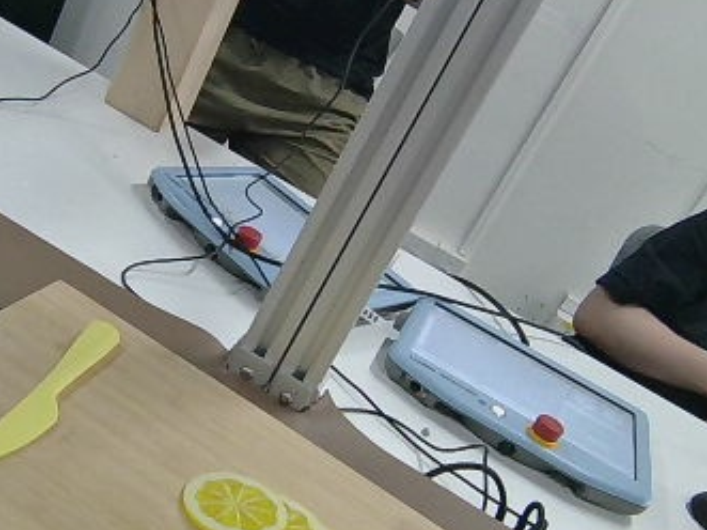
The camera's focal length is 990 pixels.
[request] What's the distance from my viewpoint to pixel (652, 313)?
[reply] The z-distance from the camera to pixel (652, 313) is 161.2 cm.
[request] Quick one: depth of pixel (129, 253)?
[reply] The image puts pixel (129, 253) at a depth of 100.4 cm.
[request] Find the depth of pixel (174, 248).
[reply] The range from the camera to pixel (174, 248) is 106.4 cm.
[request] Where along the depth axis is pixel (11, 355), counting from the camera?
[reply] The range from the camera to pixel (11, 355) is 56.9 cm.
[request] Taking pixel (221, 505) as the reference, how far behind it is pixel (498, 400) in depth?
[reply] Along the depth axis, pixel (498, 400) lies beyond pixel (221, 505) by 51.1 cm.
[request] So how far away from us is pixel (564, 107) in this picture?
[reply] The distance between the lens and pixel (564, 107) is 248.5 cm.
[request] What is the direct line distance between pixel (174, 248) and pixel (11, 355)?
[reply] Going straight from pixel (174, 248) to pixel (11, 355) covers 50.0 cm.
